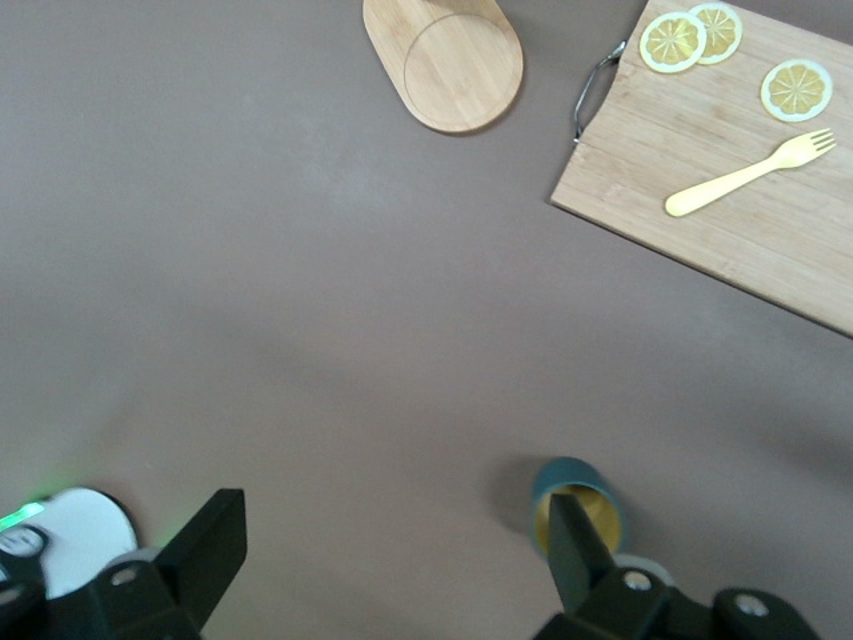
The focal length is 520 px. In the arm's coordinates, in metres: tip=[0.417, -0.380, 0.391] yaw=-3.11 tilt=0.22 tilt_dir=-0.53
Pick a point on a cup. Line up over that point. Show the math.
Cup: pixel (604, 518)
Going straight down, the gripper lands at: (491, 392)
Gap right in the image ~ 0.108 m
Gap up in the image ~ -0.108 m
Image right, in the arm's axes = (cos(yaw), sin(yaw)) = (cos(-3.11), sin(-3.11)) = (-1.000, -0.032)
Image up, in the arm's axes = (-sin(yaw), cos(yaw)) = (0.032, -1.000)
Move = gap right * image right + gap up * image up = 0.108 * (-1.000, -0.032) + (-0.108) * (0.032, -1.000) = (-0.111, 0.105) m
Goal = tip + move = (0.417, -0.380) + (-0.111, 0.105) = (0.306, -0.275) m
Distance to move = sqrt((-0.111)**2 + 0.105**2) = 0.153 m
Lined up before the move (within 0.02 m)? 0.153 >= 0.02, so no
